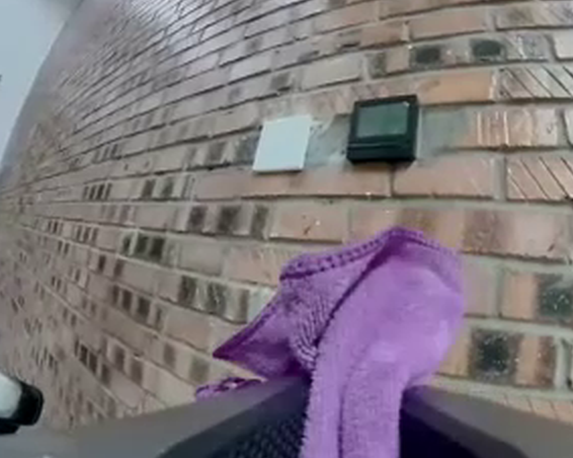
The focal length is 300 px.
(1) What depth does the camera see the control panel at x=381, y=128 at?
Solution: 0.350 m.
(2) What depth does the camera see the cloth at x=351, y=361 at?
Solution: 0.086 m.
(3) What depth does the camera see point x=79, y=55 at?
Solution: 1.719 m.
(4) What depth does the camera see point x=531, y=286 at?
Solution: 0.223 m.
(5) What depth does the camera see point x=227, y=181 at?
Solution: 0.508 m.
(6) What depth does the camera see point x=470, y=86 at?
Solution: 0.302 m.
